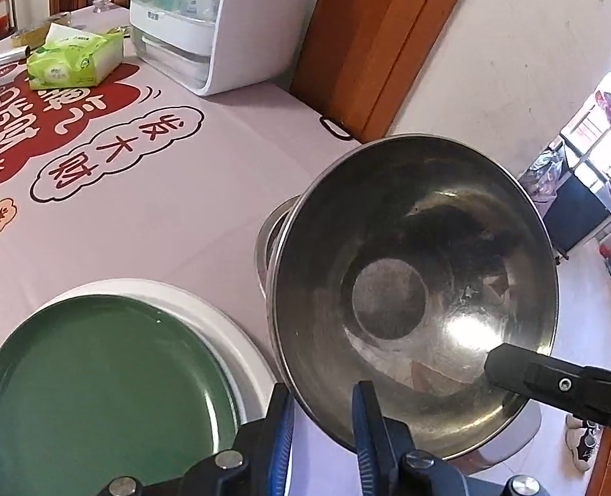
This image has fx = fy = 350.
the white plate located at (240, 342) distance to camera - 23.1 centimeters
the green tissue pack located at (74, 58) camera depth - 36.4 centimeters
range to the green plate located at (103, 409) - 17.2 centimeters
